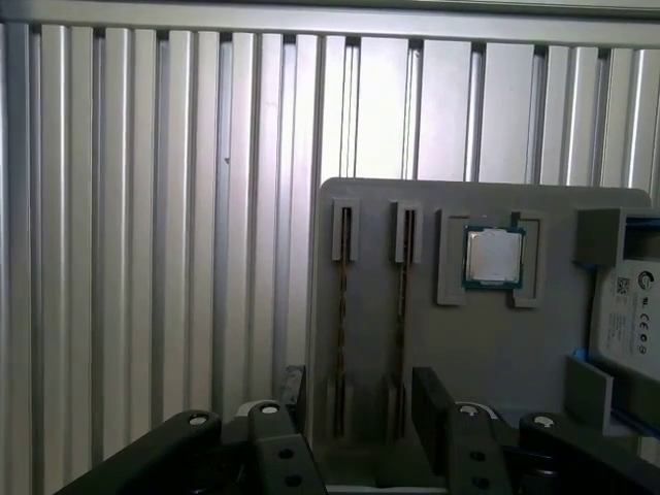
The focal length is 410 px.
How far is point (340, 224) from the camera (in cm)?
23.9
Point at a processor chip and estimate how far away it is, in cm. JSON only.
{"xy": [493, 250], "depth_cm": 24.0}
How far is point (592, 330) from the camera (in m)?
0.247
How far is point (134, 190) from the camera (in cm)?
25.8
